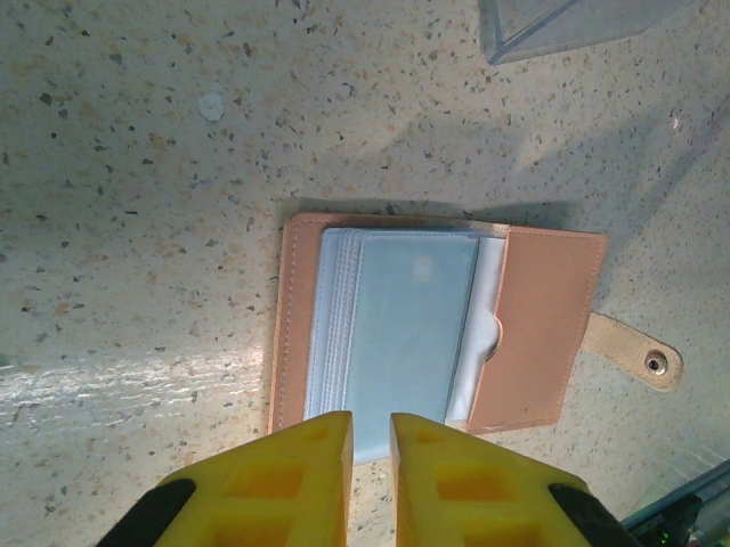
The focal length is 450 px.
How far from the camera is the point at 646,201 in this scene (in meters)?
0.262

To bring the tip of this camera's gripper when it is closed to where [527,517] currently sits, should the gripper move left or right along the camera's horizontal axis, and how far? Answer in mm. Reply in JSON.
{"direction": "right", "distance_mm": 19}

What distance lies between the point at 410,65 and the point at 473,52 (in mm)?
31

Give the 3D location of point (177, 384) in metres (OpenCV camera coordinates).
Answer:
(-0.062, 0.037, 0.147)

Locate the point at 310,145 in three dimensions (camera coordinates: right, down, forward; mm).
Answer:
(-18, -42, 148)

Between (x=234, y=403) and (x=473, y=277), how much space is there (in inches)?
4.21

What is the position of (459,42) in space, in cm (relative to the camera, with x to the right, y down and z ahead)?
(3.5, -8.7, 16.6)

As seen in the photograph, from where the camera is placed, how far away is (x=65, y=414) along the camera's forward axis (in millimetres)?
132

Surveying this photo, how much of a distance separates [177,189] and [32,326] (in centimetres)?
5.4

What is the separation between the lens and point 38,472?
13.2cm

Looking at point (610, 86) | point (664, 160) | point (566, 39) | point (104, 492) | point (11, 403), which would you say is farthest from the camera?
point (664, 160)

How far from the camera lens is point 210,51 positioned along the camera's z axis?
4.92 inches

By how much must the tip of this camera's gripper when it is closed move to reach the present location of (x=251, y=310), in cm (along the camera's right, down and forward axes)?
(-4.0, -2.1, 6.0)

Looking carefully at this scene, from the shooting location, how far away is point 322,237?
5.91 inches

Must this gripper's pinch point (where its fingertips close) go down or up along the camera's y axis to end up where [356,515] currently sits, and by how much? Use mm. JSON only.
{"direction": "down", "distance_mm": 80}

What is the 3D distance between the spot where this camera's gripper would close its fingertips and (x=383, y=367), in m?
0.080

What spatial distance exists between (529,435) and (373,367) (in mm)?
151

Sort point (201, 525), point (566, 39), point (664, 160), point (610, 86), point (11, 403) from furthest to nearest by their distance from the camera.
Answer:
point (664, 160), point (610, 86), point (566, 39), point (11, 403), point (201, 525)

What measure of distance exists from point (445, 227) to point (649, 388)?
264 mm

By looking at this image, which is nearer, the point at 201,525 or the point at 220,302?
the point at 201,525

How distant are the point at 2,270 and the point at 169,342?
0.048m

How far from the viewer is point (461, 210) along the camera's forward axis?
19.0cm

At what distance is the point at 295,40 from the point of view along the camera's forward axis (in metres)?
0.136

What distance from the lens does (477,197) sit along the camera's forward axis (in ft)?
0.631

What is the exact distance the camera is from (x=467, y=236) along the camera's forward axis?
17.4 centimetres

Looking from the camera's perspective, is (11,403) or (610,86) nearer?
(11,403)

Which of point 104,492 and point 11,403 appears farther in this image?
point 104,492
